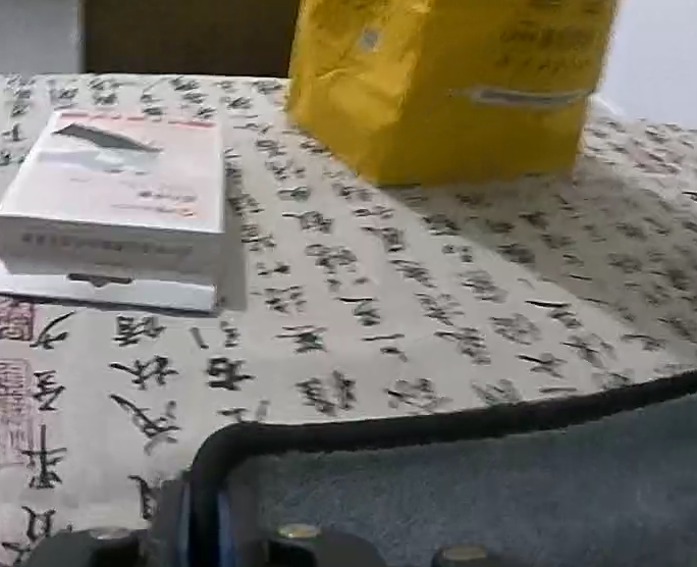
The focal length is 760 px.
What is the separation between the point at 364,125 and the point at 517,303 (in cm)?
14.0

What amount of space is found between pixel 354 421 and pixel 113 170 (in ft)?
0.555

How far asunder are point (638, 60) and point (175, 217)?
3.698 ft

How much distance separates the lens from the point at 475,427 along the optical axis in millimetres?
260

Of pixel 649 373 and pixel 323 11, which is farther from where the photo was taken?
pixel 323 11

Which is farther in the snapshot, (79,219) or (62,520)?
(79,219)

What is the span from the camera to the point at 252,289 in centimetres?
31.9

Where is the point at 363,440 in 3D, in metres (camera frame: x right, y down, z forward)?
(0.005, 0.050, 0.243)

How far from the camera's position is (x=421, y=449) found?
0.811 ft

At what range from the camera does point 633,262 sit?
41.9cm

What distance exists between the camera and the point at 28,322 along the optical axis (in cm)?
26.8

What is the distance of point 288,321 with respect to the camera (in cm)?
30.5

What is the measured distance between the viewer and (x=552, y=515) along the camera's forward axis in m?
0.227

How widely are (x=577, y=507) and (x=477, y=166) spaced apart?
26.0cm

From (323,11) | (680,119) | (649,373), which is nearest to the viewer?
(649,373)

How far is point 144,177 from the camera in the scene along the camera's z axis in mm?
333

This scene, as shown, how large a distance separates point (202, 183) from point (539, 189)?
23.4 centimetres

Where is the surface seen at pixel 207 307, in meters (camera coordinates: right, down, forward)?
(-0.055, 0.009, 0.295)

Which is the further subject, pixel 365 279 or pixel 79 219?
pixel 365 279

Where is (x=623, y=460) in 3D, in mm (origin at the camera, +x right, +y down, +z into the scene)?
(101, 62, 258)

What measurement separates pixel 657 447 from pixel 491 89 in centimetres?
22.0

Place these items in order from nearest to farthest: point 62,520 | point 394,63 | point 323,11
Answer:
point 62,520 → point 394,63 → point 323,11

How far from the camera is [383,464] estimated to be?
23.6cm
